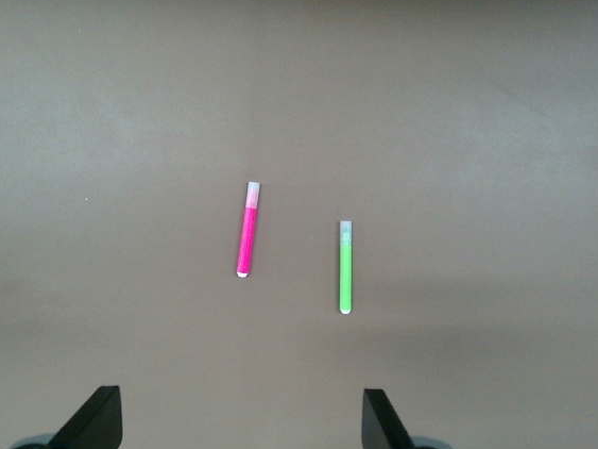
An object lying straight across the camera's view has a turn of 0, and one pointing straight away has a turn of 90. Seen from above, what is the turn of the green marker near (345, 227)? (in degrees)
89
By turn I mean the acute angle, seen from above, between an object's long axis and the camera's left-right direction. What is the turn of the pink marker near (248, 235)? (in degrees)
81
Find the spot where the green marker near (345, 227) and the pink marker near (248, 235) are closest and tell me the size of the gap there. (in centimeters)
11.6
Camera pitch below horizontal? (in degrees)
85
